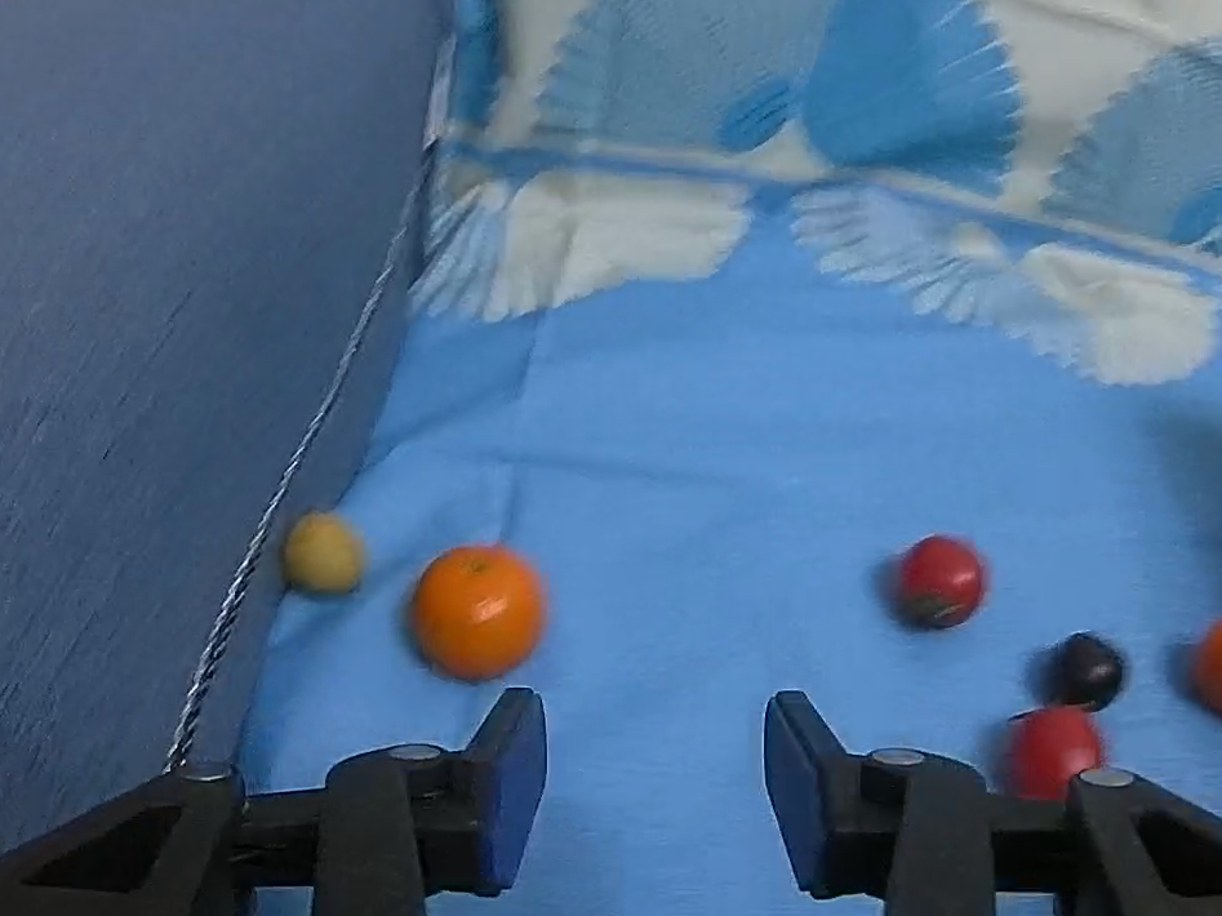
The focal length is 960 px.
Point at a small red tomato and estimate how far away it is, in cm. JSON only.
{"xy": [941, 582], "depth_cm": 30.7}
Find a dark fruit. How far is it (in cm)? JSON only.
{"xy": [1084, 675], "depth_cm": 29.1}
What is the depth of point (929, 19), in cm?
48.0
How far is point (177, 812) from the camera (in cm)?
8.3
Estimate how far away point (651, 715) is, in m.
0.28
